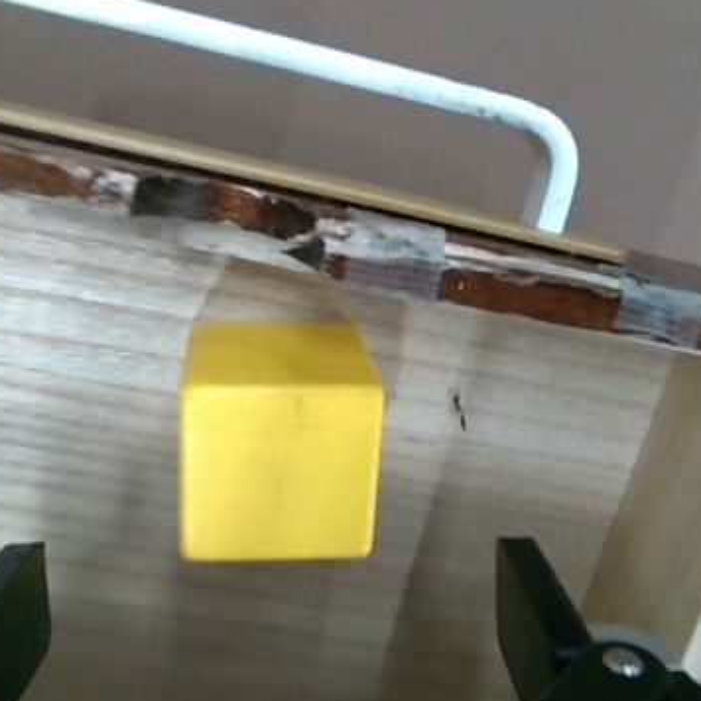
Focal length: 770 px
Distance from the fingertips to the white bar handle located at (x=241, y=50): 11.3 centimeters.
Distance from the fingertips to the yellow block located at (x=280, y=440): 2.5 centimeters.
